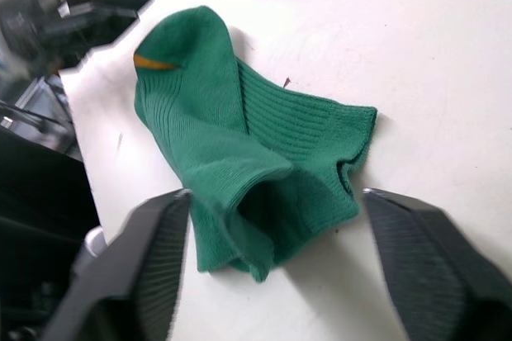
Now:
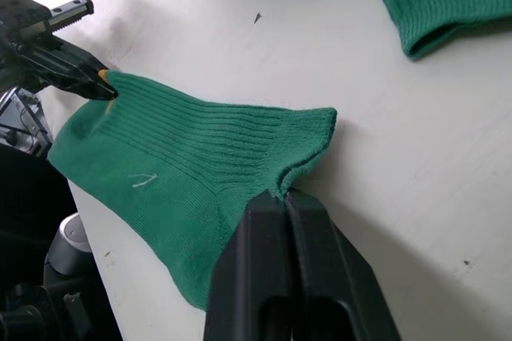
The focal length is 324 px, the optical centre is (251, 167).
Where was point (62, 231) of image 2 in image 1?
[88, 245]
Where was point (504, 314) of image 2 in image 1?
out of view
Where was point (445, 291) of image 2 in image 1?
out of view
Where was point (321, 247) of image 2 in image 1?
on the gripper
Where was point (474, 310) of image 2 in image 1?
out of view
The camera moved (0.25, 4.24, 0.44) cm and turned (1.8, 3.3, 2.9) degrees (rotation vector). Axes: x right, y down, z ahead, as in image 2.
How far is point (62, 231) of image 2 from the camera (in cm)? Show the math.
In image 1: (88, 245)
Lens distortion: small
Without the rotation = (88, 245) rotated by (-1.8, -3.3, -2.9) degrees = (67, 267)
Disparity in y = 267 - 231 = 36 px
Pixels from centre = 267 - 167 = 100 px
Depth = (focal length · move down - pixels from centre · move ahead) / disparity = (324 · 4.24 - 100 · 0.44) / 36 = (1373.76 - 44) / 36 = 1329.76 / 36 = 36.9 cm
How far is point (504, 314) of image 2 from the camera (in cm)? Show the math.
In image 1: out of view, so can't triangulate
Depth by eye ≈ 8.4 cm
